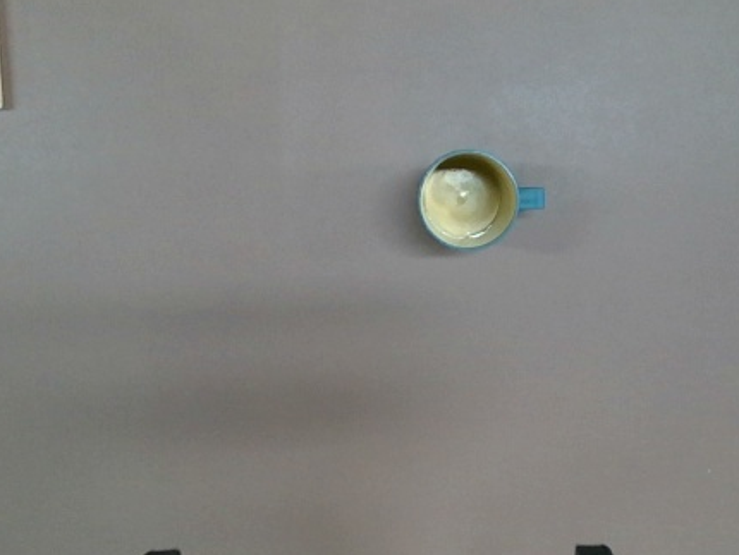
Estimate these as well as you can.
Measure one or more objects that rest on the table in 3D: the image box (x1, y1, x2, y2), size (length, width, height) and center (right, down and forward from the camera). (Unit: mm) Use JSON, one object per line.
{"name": "blue mug", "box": [418, 149, 545, 249], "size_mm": [104, 91, 37], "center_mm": [97, -75, 612]}

